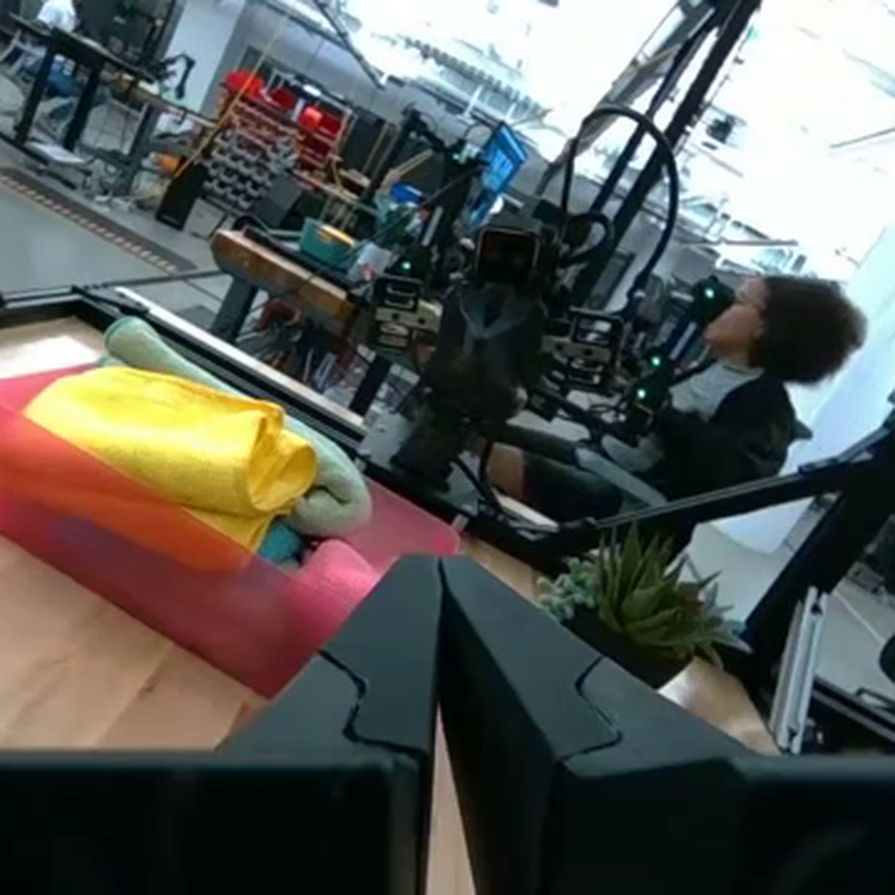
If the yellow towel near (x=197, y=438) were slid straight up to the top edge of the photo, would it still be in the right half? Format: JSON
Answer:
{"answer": "no"}
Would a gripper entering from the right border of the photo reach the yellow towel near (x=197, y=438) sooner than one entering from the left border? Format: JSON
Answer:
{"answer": "no"}
